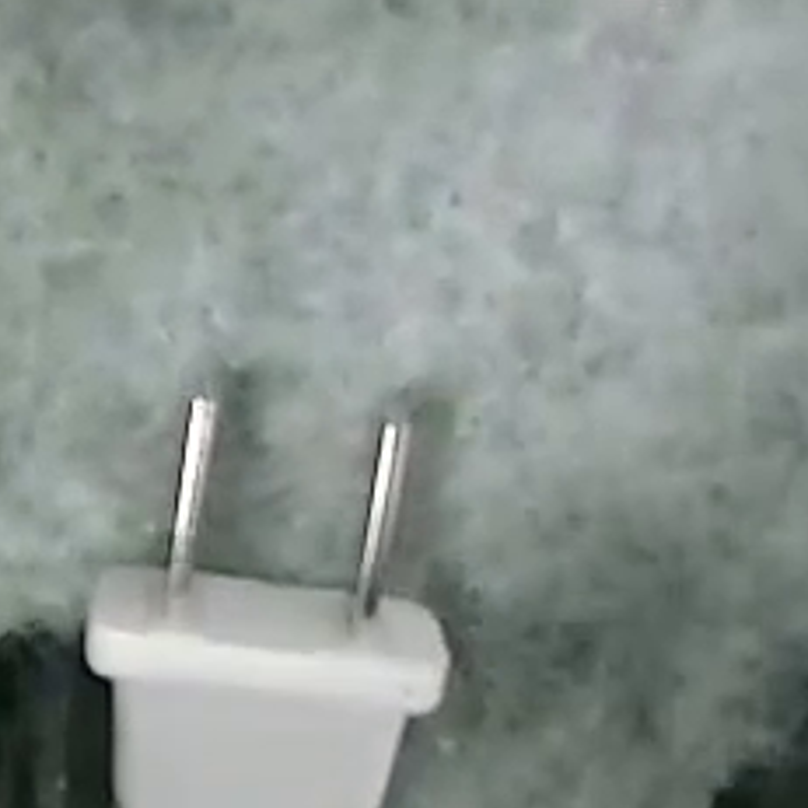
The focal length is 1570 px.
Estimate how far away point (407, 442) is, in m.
0.112
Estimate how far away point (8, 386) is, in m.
0.109
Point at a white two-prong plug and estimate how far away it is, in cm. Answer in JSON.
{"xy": [267, 694], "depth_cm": 10.7}
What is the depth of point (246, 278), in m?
0.107
